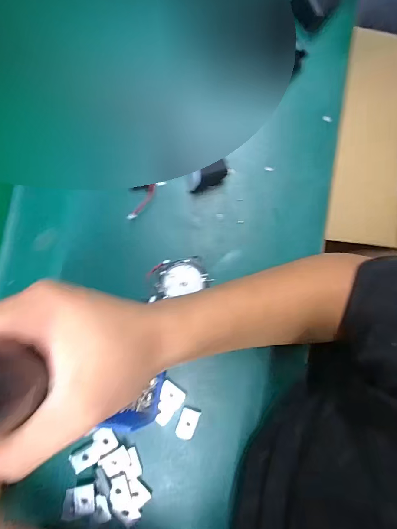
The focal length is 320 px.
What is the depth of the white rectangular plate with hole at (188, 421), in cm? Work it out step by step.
Opposite edges: (193, 408), (182, 440)
Physical span ~ 3.6 cm
Apparent span = sqrt((193 - 182)**2 + (440 - 408)**2) = 34 px
Depth = focal length * physical span / apparent span = 320 * 3.6 / 34 = 33.9 cm
